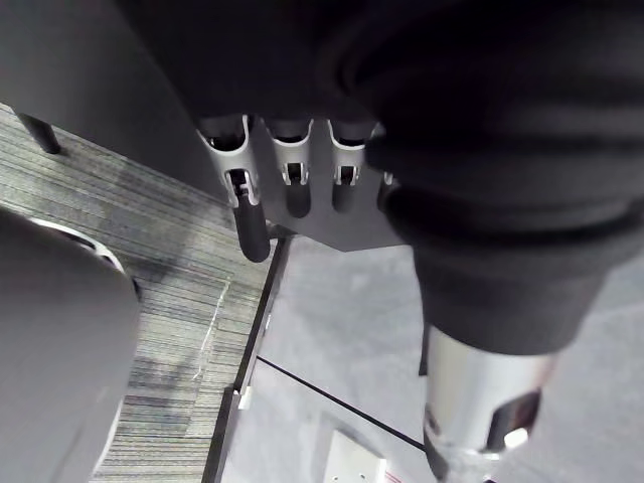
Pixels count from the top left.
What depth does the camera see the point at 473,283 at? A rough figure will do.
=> 6 cm
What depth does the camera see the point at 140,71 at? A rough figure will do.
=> 17 cm
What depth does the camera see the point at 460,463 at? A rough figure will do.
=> 8 cm
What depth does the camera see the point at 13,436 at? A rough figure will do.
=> 8 cm
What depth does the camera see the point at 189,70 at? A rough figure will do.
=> 7 cm
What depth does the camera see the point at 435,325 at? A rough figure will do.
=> 7 cm
